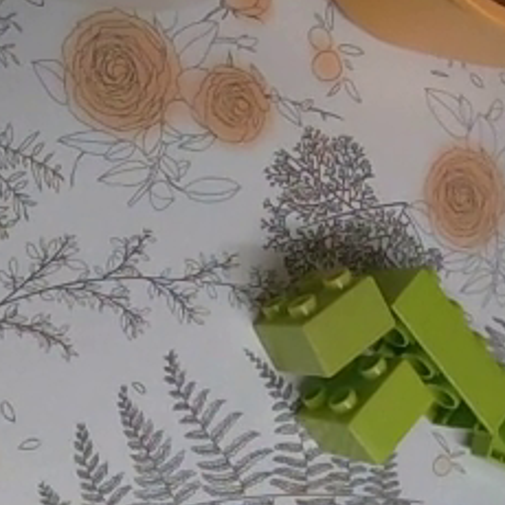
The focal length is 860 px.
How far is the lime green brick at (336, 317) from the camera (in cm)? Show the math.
Real size ≈ 4.3 cm
Edges: (270, 358), (378, 292)
Size in the image = √((378 − 270)² + (358 − 292)²) = 127 px
Distance from the camera = focal length × real size ÷ size in the image = 860 × 4.3 ÷ 127 = 29.1 cm
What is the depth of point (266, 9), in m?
0.30
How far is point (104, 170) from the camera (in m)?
0.27
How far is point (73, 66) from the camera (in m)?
0.27
